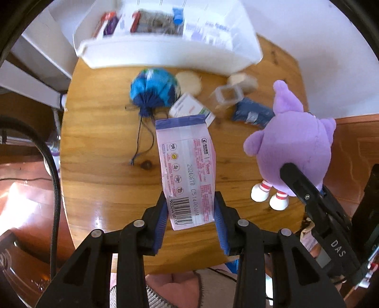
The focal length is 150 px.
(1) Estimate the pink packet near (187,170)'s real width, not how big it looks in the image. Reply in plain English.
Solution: About 41 mm, judging by the image.
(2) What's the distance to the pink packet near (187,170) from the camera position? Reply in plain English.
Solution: 106 mm.
